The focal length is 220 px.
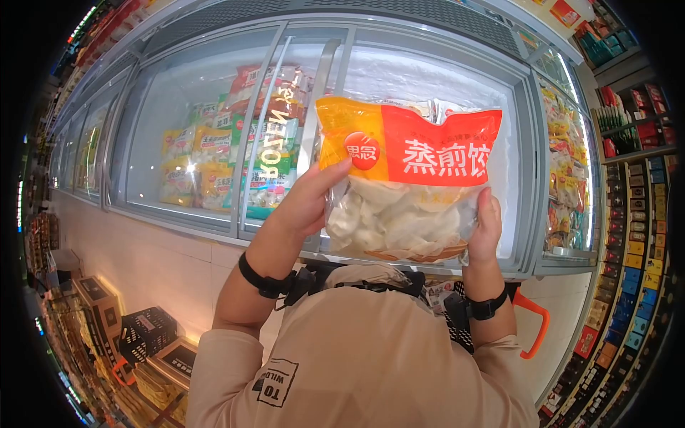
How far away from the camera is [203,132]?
68.8cm

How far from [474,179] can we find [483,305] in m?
0.210

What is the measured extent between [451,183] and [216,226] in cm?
53.9

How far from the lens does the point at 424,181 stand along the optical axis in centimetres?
21.5

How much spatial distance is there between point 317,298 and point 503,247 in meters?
0.618

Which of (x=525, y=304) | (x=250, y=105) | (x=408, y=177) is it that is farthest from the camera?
(x=525, y=304)

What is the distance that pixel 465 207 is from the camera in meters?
0.251

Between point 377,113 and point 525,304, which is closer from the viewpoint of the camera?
point 377,113

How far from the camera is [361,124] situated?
22.8 cm

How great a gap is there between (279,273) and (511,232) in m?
0.671

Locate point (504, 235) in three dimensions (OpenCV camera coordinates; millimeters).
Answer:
(509, 51, 603)

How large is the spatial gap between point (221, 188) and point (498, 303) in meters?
0.987

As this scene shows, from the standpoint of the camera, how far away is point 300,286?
332mm

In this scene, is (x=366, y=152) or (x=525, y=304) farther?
(x=525, y=304)

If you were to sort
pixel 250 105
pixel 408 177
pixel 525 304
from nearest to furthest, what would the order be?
pixel 408 177
pixel 250 105
pixel 525 304

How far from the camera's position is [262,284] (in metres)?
0.292

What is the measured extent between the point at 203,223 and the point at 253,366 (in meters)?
0.440

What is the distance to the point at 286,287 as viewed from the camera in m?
0.319

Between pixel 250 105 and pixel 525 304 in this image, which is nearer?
pixel 250 105

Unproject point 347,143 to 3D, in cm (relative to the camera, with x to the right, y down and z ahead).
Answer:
(-0.4, -8.5, 23.4)

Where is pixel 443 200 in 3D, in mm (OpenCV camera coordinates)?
(101, -22, 226)

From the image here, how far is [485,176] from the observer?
0.219 metres

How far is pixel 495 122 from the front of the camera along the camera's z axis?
203mm
